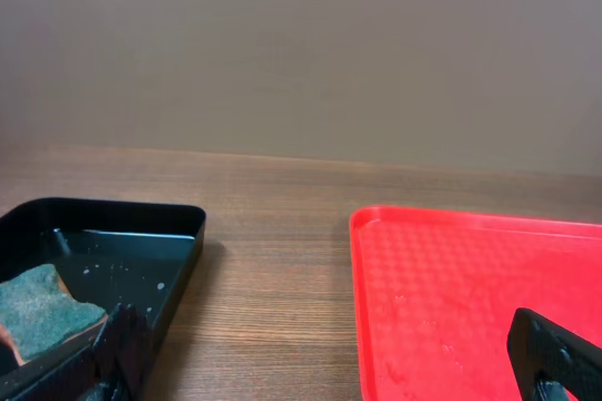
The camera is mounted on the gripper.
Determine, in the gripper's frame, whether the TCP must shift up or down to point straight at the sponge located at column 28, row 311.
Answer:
down
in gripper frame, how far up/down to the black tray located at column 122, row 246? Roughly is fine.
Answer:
down by 5 inches
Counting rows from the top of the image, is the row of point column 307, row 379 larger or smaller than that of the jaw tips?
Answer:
larger
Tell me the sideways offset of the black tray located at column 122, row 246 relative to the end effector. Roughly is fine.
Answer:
left by 8 inches
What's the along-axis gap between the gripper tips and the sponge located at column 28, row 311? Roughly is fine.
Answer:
approx. 5 inches
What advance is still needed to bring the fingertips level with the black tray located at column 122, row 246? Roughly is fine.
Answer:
approx. 10 inches
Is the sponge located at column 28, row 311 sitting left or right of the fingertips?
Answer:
left
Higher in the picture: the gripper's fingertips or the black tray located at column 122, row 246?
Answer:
the black tray located at column 122, row 246
